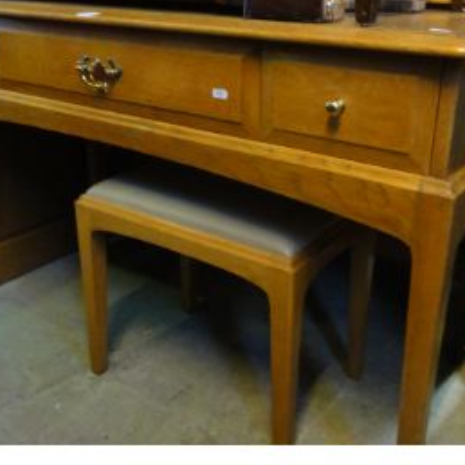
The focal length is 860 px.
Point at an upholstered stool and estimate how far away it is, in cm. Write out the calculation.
Location: (231, 247)
Opposite edges: (80, 200), (364, 309)
Size in pixels = sqrt((364 - 80)**2 + (309 - 200)**2) = 304 px
Actual size ~ 58.1 cm
Distance = focal length * actual size / size in pixels = 860 * 58.1 / 304 = 164.4 cm
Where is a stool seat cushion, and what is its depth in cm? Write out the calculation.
Location: (217, 208)
Opposite edges: (98, 182), (332, 226)
Size in pixels = sqrt((332 - 98)**2 + (226 - 182)**2) = 238 px
Actual size ~ 46.3 cm
Distance = focal length * actual size / size in pixels = 860 * 46.3 / 238 = 167.3 cm
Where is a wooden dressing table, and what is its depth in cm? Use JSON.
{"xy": [269, 121], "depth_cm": 141.0}
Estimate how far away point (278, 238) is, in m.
1.551
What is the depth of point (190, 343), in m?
2.100
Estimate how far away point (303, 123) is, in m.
1.375
